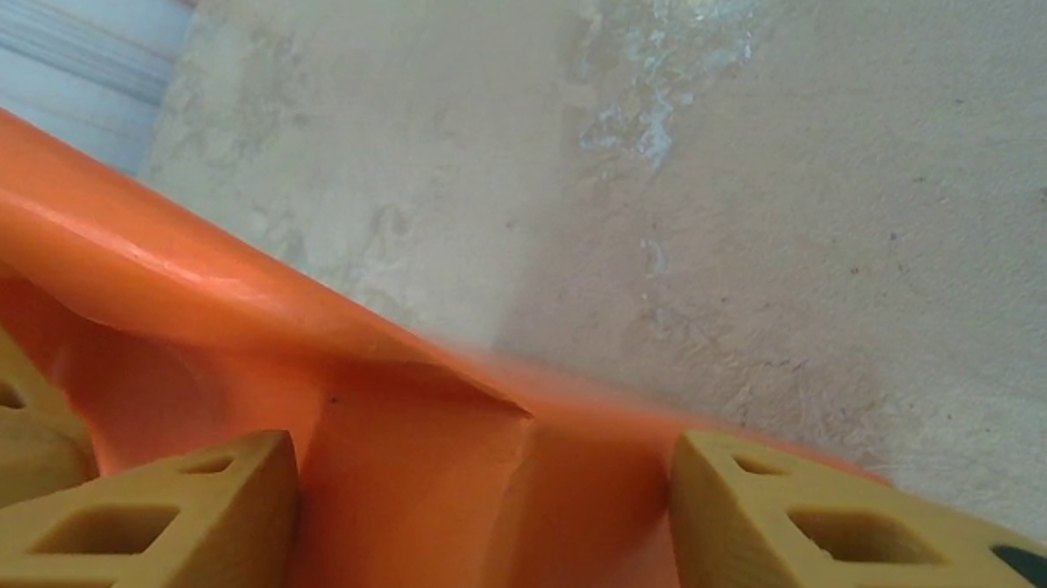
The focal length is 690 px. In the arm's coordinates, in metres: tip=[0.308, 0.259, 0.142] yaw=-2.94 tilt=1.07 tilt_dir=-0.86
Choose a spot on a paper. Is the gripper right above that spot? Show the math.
Paper: pixel (434, 501)
Going straight down, the gripper lands at: (486, 464)
Error right in the image ≈ 0.005 m, after correcting for the viewing angle (in raw pixels, the point is left of the landing spot)
Error up in the image ≈ -0.005 m
Image right, in the arm's axes = (cos(yaw), sin(yaw)) = (cos(-2.94), sin(-2.94)) = (-0.980, -0.200)
Image up, in the arm's axes = (-sin(yaw), cos(yaw)) = (0.200, -0.980)
Move = error right * image right + error up * image up = 0.005 * (-0.980, -0.200) + (-0.005) * (0.200, -0.980) = (-0.006, 0.004) m
Goal = tip + move = (0.308, 0.259) + (-0.006, 0.004) = (0.302, 0.263) m
Length of the move = sqrt((-0.006)^2 + 0.004^2) = 0.007 m
Lined up (within 0.02 m)? 0.007 < 0.02, so yes
